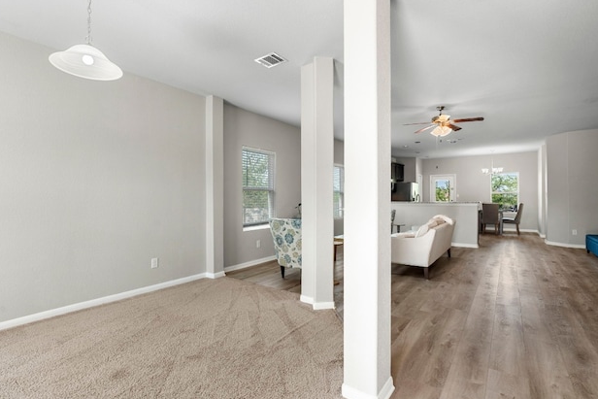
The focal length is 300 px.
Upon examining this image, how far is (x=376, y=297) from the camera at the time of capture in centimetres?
160

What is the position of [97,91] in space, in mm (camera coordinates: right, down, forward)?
(-2206, -1182, 3356)

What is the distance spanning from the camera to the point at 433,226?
4701 millimetres

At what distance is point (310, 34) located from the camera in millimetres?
2699

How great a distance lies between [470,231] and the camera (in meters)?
6.90

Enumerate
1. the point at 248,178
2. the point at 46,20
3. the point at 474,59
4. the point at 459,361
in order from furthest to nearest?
the point at 248,178 → the point at 474,59 → the point at 46,20 → the point at 459,361

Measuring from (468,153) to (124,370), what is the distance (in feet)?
34.7

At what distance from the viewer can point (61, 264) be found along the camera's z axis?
3099 millimetres

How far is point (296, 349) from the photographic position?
7.63ft

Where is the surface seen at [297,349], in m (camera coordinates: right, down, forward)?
(-0.01, 1.14, 2.33)

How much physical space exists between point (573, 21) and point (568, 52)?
692 mm

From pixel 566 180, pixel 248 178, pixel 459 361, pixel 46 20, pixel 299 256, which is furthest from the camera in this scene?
pixel 566 180

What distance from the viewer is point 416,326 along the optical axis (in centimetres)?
270

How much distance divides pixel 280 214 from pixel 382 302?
4196mm

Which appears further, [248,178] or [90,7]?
[248,178]

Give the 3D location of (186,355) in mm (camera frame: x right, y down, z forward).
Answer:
(-815, 1138, 2238)

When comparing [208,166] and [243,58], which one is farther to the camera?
[208,166]

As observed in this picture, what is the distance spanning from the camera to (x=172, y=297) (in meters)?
3.58

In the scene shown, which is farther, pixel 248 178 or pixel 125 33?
pixel 248 178

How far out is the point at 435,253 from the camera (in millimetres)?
4580

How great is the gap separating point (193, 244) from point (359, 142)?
341 centimetres

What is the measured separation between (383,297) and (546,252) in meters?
6.41

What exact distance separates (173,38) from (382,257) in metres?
2.70
